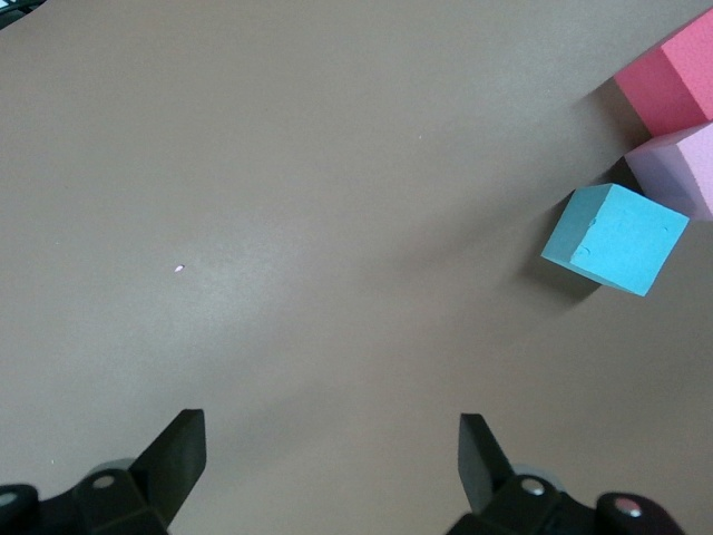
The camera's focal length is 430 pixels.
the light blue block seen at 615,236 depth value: 29.8 centimeters
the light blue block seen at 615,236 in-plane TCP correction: 18.8 centimeters right, 7.5 centimeters up
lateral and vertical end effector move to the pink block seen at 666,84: 22.1 centimeters right, 18.0 centimeters up
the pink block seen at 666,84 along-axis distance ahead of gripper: 14.7 centimeters
